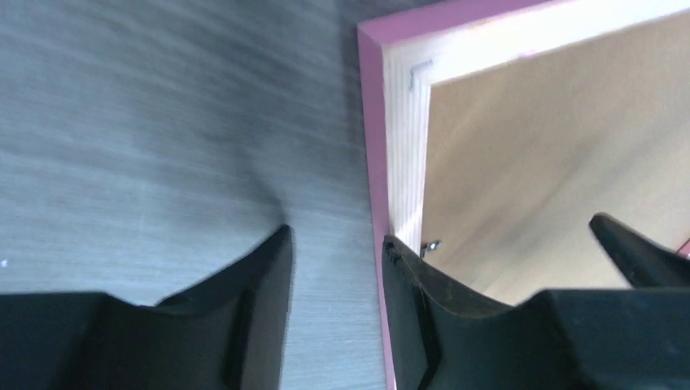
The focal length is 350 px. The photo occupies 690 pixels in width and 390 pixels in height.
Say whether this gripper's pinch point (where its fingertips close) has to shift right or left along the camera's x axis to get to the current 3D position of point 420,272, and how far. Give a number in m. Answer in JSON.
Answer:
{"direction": "right", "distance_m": 0.024}

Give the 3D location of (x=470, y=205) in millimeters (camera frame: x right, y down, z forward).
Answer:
(64, 5, 179)

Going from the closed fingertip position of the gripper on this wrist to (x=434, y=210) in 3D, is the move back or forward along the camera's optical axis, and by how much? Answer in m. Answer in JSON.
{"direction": "forward", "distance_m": 0.021}

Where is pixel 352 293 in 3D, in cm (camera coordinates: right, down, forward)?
(0.5, 5.9, 21.0)

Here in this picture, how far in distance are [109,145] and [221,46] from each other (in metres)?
0.045

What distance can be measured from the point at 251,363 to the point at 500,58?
0.364ft

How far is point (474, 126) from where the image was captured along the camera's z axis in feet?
0.466

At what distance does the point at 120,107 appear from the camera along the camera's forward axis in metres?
0.098

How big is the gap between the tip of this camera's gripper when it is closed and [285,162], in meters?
0.041

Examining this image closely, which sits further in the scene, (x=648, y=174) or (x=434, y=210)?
(x=648, y=174)

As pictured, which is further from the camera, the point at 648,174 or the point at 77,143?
the point at 648,174

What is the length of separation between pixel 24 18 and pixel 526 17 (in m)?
0.131

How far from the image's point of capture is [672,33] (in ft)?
0.476

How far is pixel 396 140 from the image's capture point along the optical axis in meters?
0.117

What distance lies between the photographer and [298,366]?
9.91 inches

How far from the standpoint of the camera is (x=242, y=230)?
145 mm

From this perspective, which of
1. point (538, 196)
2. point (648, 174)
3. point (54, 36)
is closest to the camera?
point (54, 36)

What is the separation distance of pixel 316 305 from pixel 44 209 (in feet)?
0.449

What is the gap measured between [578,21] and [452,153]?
6.1 centimetres

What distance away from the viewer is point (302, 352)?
238 millimetres

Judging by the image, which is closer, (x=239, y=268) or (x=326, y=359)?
(x=239, y=268)

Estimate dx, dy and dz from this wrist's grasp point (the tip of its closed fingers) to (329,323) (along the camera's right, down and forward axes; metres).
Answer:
(-0.007, 0.064, 0.076)

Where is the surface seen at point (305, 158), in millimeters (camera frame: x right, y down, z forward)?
(-15, -14, 132)

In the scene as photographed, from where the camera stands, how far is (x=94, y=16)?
0.271 ft

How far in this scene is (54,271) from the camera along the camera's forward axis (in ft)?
0.415

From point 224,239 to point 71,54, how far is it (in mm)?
81

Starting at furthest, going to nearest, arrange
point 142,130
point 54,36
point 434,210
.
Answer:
point 434,210 → point 142,130 → point 54,36
